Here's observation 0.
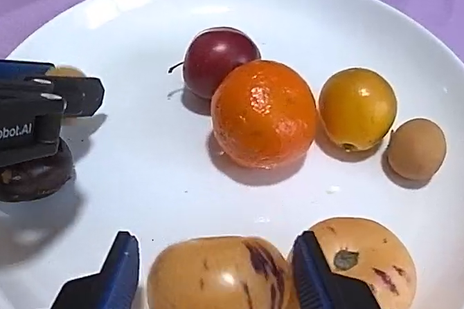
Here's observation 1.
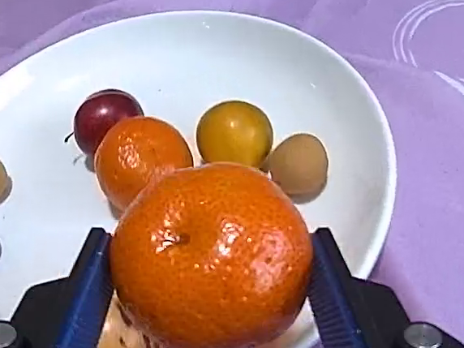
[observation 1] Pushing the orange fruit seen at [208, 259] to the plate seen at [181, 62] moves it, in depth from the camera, farther
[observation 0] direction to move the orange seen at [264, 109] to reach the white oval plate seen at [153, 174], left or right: left
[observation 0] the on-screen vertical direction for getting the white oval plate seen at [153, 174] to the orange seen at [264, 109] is up
